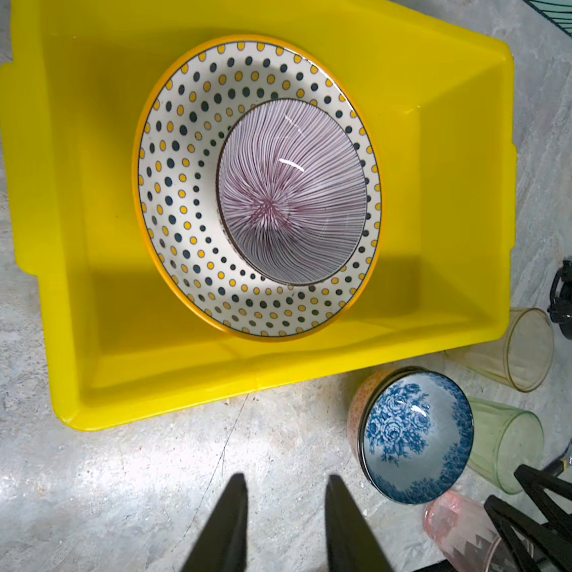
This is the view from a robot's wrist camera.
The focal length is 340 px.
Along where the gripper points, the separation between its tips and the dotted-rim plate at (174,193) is 0.184 m.
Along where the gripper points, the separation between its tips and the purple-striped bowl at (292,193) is 0.213 m.
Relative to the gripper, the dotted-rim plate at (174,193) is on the left.
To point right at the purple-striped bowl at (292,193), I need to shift 0.009 m right and 0.034 m up.
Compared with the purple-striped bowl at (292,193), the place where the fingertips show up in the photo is lower.
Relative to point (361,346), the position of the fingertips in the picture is lower.
